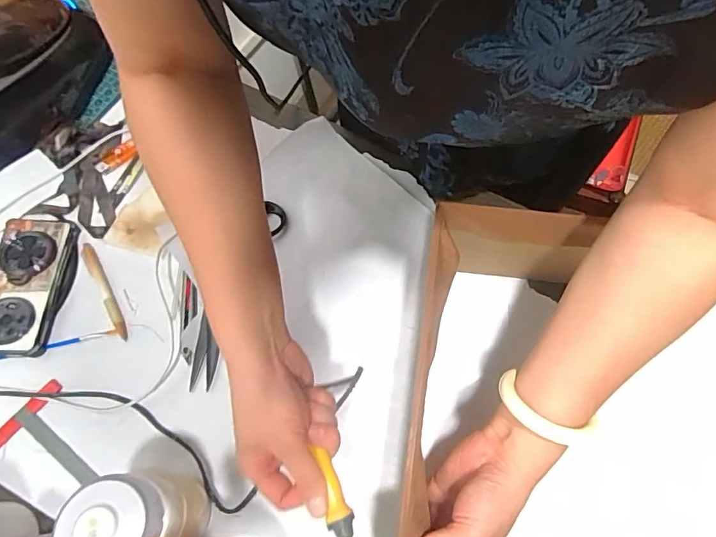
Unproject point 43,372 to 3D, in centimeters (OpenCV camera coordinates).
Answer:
(-35.0, 11.9, 55.0)

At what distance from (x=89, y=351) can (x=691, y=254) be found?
1.973 feet

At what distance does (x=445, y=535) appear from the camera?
1.049 feet

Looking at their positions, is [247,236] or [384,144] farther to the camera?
[384,144]

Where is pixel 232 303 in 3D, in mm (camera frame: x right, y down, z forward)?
(-87, 25, 335)

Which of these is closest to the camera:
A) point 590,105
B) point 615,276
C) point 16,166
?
point 590,105

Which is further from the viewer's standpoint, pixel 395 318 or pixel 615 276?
pixel 395 318

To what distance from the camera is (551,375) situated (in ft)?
1.068

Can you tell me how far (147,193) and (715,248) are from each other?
2.017ft

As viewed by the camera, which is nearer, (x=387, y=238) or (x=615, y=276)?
(x=615, y=276)

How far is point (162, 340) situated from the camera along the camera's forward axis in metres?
0.541

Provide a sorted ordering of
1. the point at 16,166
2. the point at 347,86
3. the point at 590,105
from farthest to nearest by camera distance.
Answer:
the point at 16,166
the point at 347,86
the point at 590,105

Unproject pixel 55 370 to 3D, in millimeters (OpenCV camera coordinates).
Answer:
(-339, 117, 552)

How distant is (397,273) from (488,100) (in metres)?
0.315

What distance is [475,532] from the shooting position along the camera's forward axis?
310 mm

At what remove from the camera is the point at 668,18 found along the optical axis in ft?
0.594

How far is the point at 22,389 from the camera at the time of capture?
54.1 centimetres

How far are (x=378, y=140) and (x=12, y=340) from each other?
1.618 feet

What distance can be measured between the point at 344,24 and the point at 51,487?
0.537m

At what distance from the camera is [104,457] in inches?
19.89

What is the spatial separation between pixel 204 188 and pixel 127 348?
1.000 feet

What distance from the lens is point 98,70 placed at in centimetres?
72.4

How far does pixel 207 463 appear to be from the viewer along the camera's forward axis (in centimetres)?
48.3
